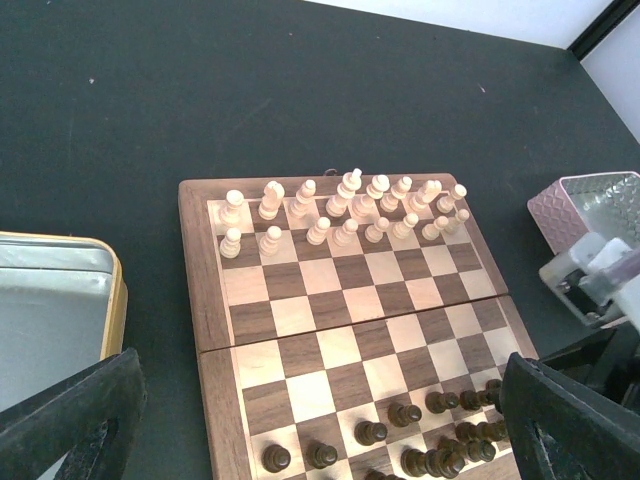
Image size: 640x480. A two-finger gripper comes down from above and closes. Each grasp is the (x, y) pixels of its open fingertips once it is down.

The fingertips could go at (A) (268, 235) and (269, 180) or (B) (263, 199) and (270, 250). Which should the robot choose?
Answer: A

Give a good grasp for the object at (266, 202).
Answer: [[252, 208], [284, 206]]

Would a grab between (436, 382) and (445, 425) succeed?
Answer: Yes

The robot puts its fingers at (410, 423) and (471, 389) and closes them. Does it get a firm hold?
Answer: No

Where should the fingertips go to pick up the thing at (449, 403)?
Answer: [[433, 379], [447, 428]]

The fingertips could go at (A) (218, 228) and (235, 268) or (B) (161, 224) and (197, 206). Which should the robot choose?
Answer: A

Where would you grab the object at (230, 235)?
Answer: [[206, 241], [252, 253]]

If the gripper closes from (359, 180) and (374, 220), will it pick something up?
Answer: Yes

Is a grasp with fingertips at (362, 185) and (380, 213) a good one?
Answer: Yes

